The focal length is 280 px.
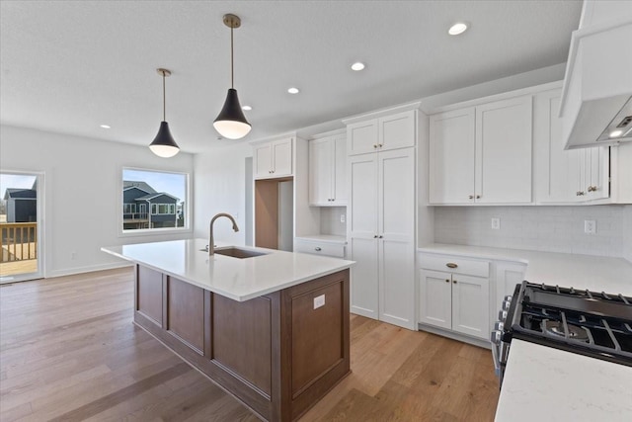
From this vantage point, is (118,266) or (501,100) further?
(118,266)

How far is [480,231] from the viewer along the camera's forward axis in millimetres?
3055

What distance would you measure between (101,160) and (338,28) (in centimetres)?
574

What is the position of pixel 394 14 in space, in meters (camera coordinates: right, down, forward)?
(0.56, -1.40, 2.00)

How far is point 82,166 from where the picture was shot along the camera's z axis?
5.46 meters

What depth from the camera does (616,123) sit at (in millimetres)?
1081

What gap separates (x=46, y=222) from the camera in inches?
199

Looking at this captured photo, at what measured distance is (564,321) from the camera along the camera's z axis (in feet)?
3.26

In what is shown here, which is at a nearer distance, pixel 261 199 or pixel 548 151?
pixel 548 151

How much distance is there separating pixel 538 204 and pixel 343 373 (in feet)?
7.33

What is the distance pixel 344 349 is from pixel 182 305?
1435 mm

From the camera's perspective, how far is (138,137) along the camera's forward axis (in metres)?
5.49

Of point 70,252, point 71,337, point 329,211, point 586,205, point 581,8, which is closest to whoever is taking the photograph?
point 581,8

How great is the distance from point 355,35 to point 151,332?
3.39m

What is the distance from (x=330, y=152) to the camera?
13.1 feet

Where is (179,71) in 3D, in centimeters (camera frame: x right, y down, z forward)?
(-138, -141, 284)

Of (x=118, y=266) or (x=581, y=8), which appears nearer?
(x=581, y=8)

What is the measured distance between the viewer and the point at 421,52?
2.48 meters

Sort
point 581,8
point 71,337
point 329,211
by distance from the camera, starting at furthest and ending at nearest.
point 329,211
point 71,337
point 581,8

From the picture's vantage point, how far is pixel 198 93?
336cm

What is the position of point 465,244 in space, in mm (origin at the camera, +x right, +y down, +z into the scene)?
(1672, 375, 3141)

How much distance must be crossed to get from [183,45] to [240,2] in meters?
0.79

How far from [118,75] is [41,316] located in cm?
301
